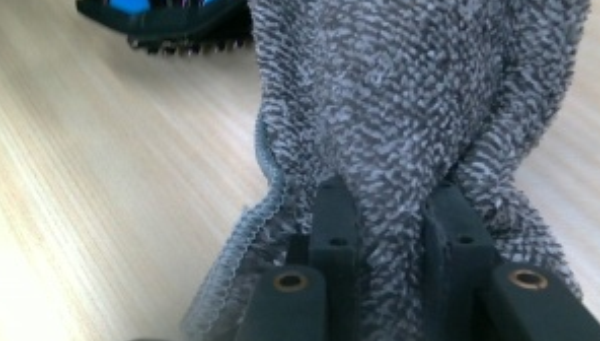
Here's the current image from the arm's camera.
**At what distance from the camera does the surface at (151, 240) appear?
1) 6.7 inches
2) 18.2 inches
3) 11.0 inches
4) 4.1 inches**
1) 6.7 inches

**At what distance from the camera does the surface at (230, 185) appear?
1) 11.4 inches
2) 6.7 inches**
2) 6.7 inches

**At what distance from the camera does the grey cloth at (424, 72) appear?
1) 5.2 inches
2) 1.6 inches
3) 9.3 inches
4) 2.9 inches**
4) 2.9 inches

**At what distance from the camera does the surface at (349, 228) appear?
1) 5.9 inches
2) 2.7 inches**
2) 2.7 inches

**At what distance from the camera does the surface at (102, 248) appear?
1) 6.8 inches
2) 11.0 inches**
1) 6.8 inches

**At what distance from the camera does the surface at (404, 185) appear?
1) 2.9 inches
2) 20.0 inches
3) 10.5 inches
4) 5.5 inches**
1) 2.9 inches

